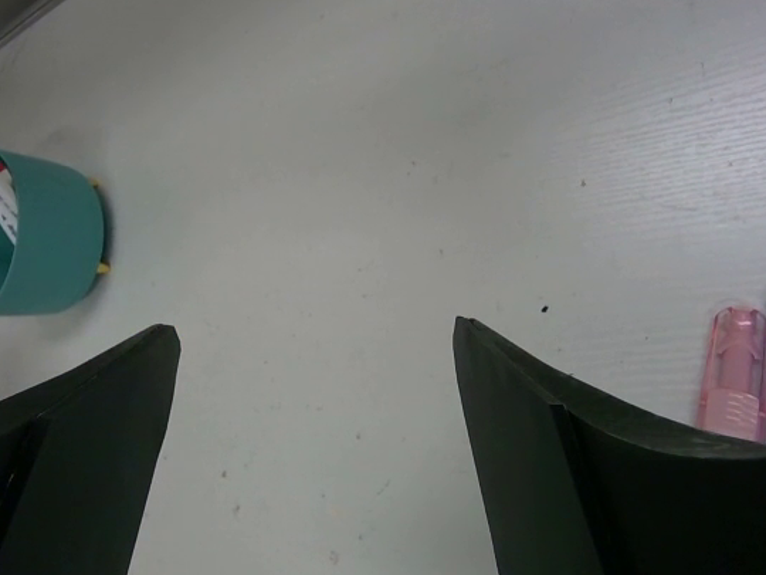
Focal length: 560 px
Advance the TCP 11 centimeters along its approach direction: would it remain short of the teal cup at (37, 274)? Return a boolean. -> True
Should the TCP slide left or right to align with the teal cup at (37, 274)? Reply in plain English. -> To bring the tool in line with the teal cup at (37, 274), nudge it left.
